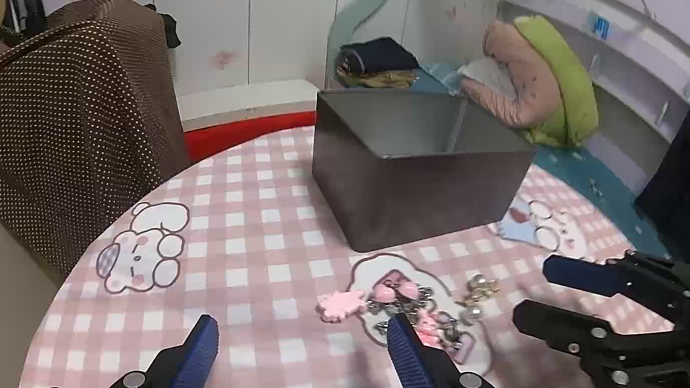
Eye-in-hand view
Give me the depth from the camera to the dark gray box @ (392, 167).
Approximately 15 cm

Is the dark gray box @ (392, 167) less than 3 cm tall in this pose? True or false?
False

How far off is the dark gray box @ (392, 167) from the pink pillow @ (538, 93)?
Approximately 135 cm

